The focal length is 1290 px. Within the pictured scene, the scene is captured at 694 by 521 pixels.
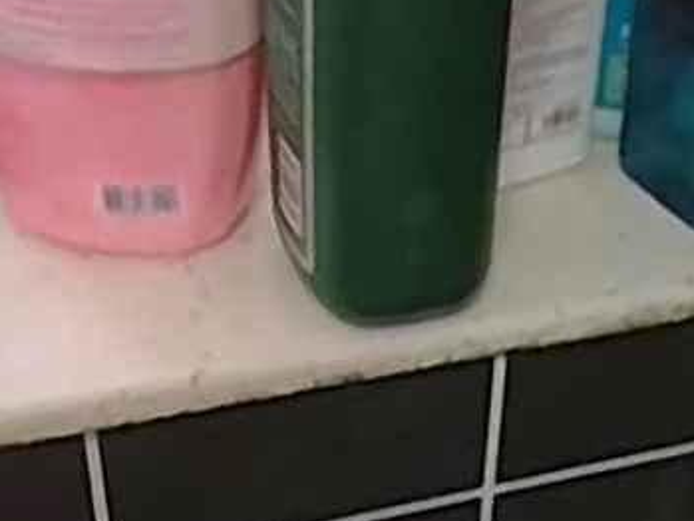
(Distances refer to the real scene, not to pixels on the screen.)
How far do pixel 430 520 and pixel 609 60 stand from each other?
0.199m

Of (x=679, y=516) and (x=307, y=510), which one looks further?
(x=679, y=516)

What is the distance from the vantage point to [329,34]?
0.396 metres

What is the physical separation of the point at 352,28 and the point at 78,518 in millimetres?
202

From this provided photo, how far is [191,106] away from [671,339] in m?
0.201

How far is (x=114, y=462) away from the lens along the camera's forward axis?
1.483ft

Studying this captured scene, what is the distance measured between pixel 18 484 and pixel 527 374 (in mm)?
187

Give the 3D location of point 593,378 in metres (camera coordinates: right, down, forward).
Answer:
(0.094, 0.045, 0.498)

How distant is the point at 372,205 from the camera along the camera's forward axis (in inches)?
17.03

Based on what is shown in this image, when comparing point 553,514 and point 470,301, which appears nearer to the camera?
point 470,301

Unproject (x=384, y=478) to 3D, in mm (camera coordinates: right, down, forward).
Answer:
(14, 82, 500)

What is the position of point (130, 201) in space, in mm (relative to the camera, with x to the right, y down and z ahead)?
(-80, -22, 476)

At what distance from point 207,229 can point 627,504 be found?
213mm

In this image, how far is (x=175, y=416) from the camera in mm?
445

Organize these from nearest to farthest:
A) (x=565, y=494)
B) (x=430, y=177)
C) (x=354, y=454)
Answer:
(x=430, y=177)
(x=354, y=454)
(x=565, y=494)

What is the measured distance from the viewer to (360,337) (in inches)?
17.91

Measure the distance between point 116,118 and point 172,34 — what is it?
0.037 meters

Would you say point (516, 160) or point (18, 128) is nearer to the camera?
point (18, 128)

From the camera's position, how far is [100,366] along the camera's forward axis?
446 mm

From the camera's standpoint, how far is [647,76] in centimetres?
52.0

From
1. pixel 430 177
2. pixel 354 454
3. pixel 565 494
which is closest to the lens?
pixel 430 177

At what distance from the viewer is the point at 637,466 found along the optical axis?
0.541 m

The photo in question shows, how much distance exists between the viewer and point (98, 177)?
1.549ft
